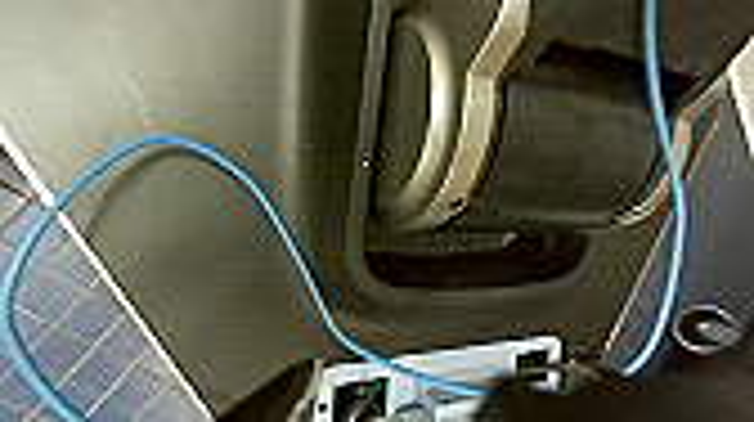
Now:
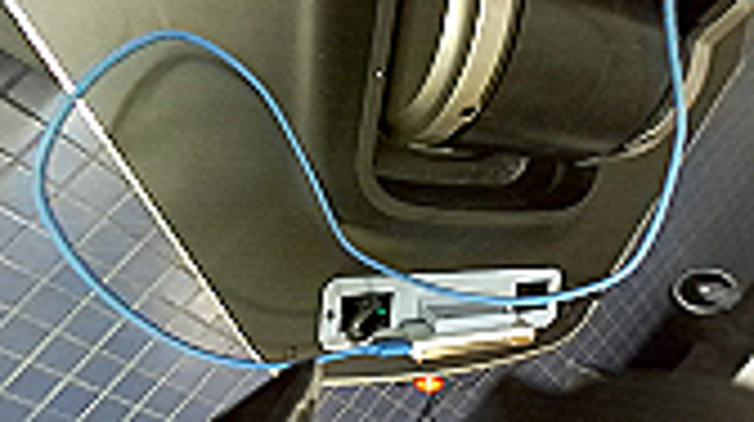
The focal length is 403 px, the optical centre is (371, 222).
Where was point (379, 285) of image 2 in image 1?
[373, 370]
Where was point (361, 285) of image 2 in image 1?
[354, 372]
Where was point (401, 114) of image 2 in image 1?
[391, 203]
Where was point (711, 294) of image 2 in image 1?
[713, 334]
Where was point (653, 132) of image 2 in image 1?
[645, 204]
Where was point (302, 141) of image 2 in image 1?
[289, 226]
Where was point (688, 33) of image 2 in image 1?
[669, 113]
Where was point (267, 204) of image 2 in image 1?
[253, 296]
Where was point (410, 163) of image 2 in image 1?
[400, 237]
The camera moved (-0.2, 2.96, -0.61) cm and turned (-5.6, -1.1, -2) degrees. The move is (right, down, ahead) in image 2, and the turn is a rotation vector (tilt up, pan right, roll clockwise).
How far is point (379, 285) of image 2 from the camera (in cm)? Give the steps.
Same point in image 1: (373, 370)
Lens distortion: small
Without the rotation = (373, 370) rotated by (5.6, 1.1, 2) degrees = (376, 327)
Parallax in y = 327 − 285 = 42 px
Pixels from centre = 327 − 222 = 105 px
Depth = (focal length × move down − pixels from centre × move ahead) ÷ parallax = (403 × 2.96 − 105 × (-0.61)) ÷ 42 = (1192.88 − (-64.05)) ÷ 42 = 1256.93 ÷ 42 = 29.9 cm
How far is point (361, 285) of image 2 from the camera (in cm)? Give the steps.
Same point in image 1: (354, 372)
Lens distortion: small
Without the rotation = (354, 372) rotated by (5.6, 1.1, 2) degrees = (358, 328)
Parallax in y = 328 − 285 = 43 px
Pixels from centre = 328 − 222 = 106 px
Depth = (focal length × move down − pixels from centre × move ahead) ÷ parallax = (403 × 2.96 − 106 × (-0.61)) ÷ 43 = (1192.88 − (-64.66)) ÷ 43 = 1257.54 ÷ 43 = 29.2 cm
